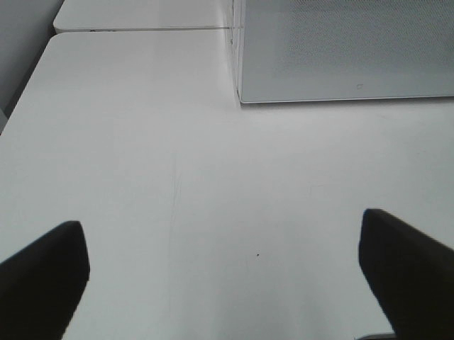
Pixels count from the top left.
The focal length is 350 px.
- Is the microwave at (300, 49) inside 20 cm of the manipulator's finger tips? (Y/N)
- N
